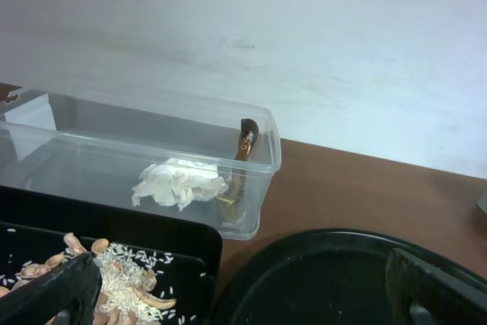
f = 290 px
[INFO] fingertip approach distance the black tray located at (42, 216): 17.0 cm
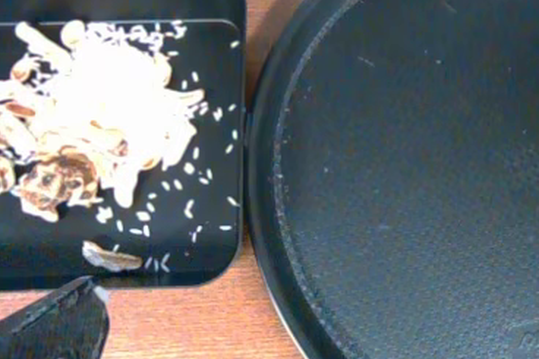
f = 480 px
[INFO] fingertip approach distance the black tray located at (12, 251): 14.4 cm
